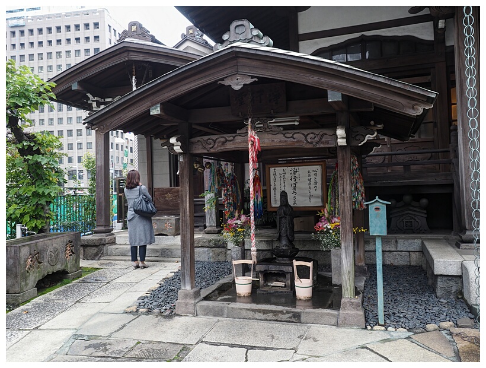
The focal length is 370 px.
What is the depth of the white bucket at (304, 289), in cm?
608.6
